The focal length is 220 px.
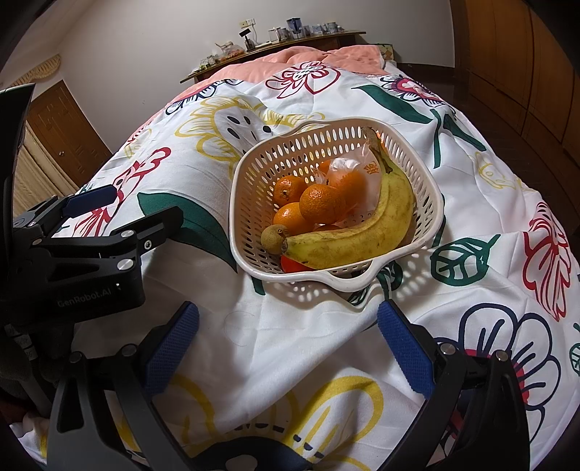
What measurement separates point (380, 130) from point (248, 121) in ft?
0.68

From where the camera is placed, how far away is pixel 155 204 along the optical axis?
145mm

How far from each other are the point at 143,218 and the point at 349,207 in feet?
0.56

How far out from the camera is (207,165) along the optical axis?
0.19 metres

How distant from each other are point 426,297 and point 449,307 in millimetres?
21

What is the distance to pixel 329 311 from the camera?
0.13 metres

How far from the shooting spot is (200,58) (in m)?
1.94

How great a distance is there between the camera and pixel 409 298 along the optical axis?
0.477 feet

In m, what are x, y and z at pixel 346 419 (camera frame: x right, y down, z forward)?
(0.030, 0.093, 0.084)

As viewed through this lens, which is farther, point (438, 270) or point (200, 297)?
point (438, 270)

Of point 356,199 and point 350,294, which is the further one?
point 356,199

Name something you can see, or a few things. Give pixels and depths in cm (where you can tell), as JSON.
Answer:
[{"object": "yellow banana", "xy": [366, 232], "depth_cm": 15.6}, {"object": "crinkled clear plastic bag", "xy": [348, 165]}]

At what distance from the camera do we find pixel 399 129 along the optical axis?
239 millimetres

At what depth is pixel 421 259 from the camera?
0.15 metres

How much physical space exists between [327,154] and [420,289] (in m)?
0.17

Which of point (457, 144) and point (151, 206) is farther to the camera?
point (457, 144)

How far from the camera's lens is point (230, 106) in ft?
0.96

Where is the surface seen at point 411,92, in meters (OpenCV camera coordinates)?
(0.253, -0.299, 0.330)
